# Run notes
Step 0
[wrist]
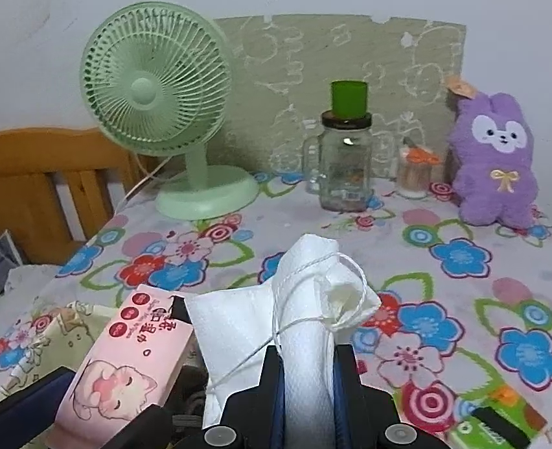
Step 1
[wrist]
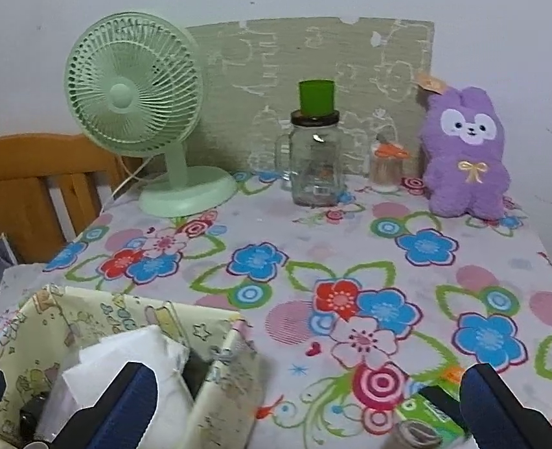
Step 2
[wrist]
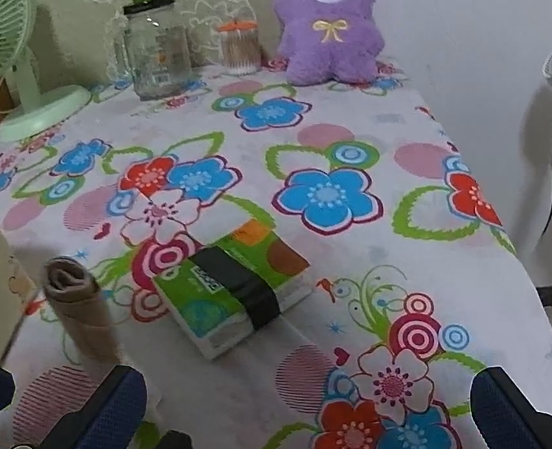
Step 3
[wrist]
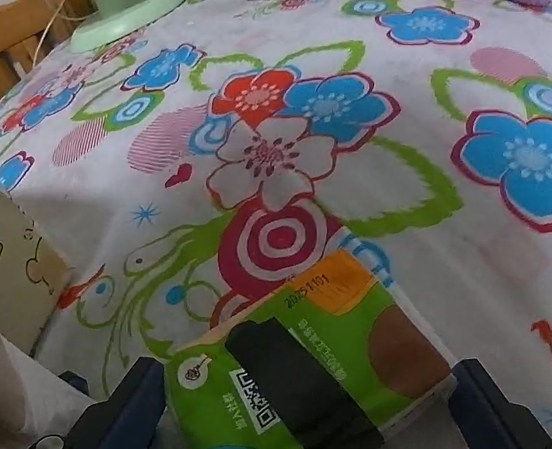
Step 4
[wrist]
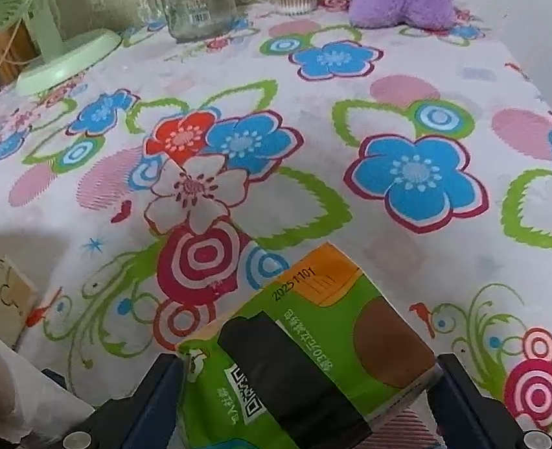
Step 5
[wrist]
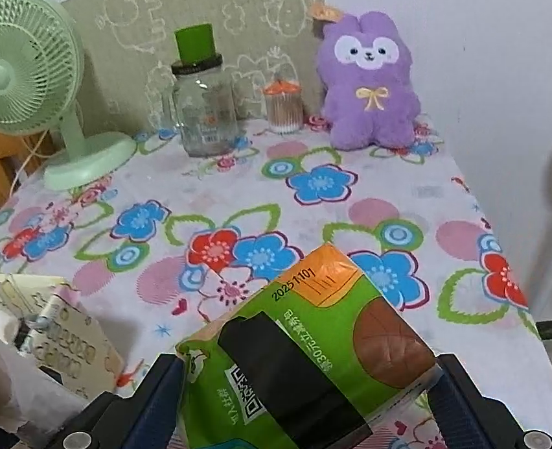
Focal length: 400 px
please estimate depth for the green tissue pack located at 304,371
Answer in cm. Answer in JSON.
{"result_cm": 9.9}
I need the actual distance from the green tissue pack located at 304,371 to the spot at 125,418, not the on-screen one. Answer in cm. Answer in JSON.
{"result_cm": 4.7}
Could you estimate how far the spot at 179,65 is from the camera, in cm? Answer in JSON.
{"result_cm": 49.8}
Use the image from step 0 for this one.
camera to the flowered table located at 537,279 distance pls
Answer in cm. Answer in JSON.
{"result_cm": 41.5}
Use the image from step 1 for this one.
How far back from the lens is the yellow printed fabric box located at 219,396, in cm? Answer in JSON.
{"result_cm": 21.6}
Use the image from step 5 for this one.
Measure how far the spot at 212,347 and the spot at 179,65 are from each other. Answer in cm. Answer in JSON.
{"result_cm": 46.9}
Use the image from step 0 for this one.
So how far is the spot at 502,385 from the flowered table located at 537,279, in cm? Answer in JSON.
{"result_cm": 18.9}
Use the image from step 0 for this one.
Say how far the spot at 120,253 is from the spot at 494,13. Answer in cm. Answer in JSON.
{"result_cm": 67.5}
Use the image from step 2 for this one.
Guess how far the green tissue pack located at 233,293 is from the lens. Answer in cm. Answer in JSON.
{"result_cm": 19.7}
